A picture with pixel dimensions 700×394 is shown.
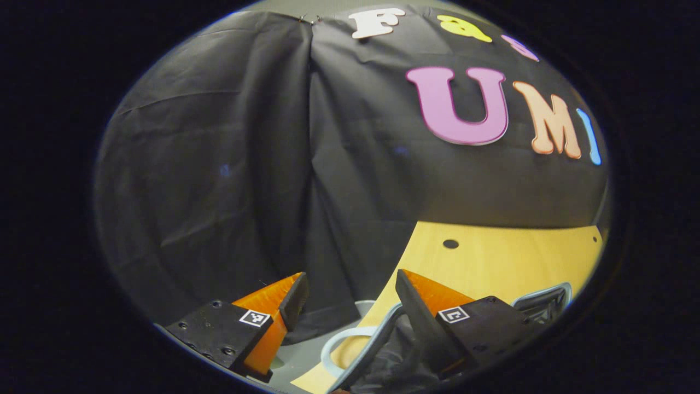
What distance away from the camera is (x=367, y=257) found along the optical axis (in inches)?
30.03

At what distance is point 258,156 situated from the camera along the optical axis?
0.472 m

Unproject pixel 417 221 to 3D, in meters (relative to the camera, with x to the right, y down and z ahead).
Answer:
(0.270, 0.092, 0.653)

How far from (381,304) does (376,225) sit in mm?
418

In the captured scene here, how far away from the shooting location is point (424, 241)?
1.693 feet

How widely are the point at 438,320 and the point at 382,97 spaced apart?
62.6 centimetres

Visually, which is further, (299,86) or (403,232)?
(403,232)

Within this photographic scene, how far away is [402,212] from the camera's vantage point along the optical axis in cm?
66.4

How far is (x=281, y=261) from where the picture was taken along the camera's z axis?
0.560 metres

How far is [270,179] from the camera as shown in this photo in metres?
0.512

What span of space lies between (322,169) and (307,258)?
1.284ft

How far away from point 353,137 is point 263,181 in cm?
35.8

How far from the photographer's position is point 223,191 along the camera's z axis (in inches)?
15.95

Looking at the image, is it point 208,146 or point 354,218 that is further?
point 354,218

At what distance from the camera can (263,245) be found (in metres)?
0.507

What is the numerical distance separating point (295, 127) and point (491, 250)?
793mm

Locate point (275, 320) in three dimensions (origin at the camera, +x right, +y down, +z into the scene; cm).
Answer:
(-3.9, 7.2, 6.5)

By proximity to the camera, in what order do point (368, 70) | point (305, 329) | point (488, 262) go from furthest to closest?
point (305, 329) > point (368, 70) > point (488, 262)

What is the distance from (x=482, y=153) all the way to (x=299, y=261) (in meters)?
0.765

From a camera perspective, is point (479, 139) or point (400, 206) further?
point (400, 206)

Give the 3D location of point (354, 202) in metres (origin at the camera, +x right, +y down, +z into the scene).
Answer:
(0.018, 0.006, 0.682)

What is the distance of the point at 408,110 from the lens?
1.535ft

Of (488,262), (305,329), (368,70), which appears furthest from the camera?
(305,329)
